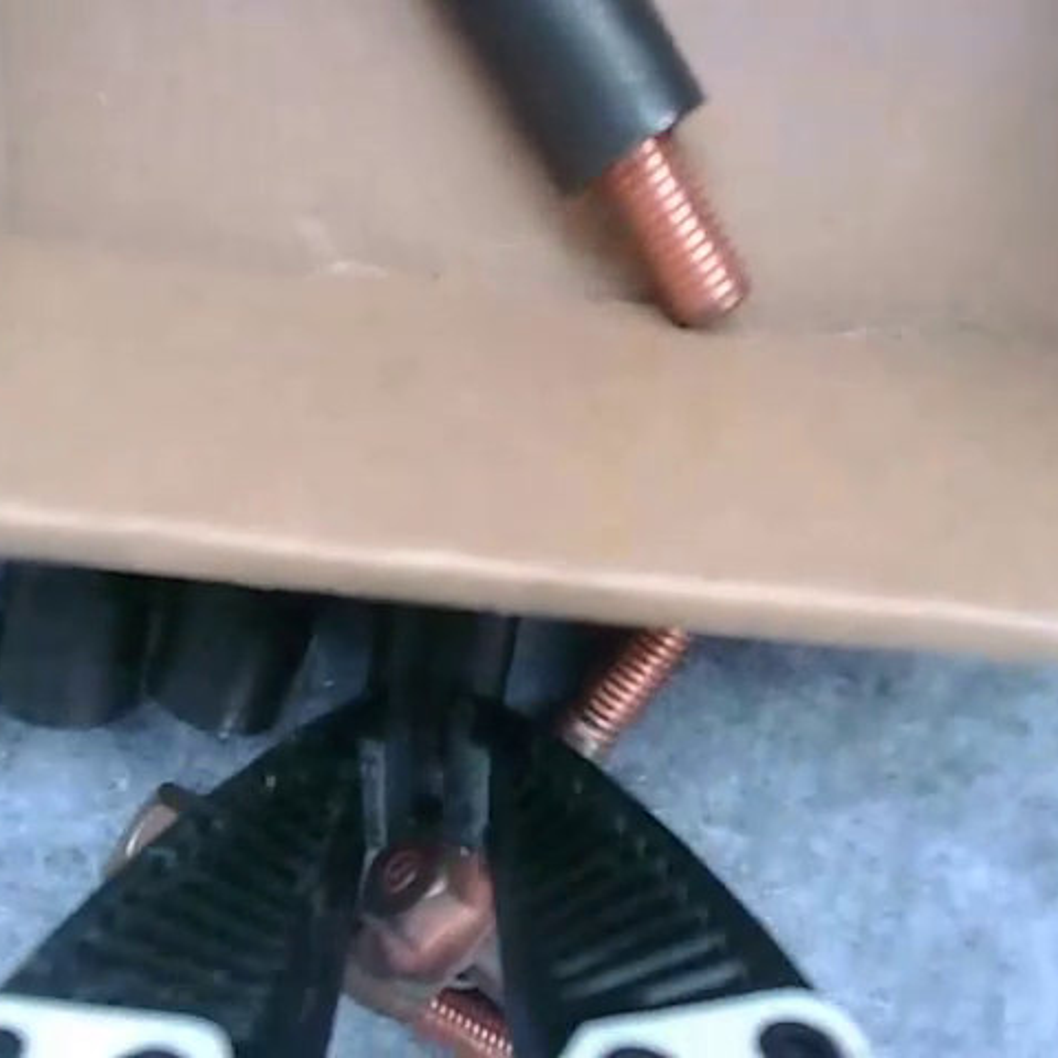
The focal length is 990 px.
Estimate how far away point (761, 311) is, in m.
0.118
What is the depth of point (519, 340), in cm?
10.7
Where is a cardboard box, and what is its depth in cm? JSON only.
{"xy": [212, 287], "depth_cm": 11.1}
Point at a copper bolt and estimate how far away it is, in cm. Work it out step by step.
Pixel: (653, 188)
Edge pixels: (630, 152), (722, 315)
Size in pixels = √((722 − 630)² + (315 − 152)²) = 187 px
Real size ≈ 2.0 cm
Depth = focal length × real size ÷ size in pixels = 990 × 2.0 ÷ 187 = 10.6 cm
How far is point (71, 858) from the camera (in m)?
0.149
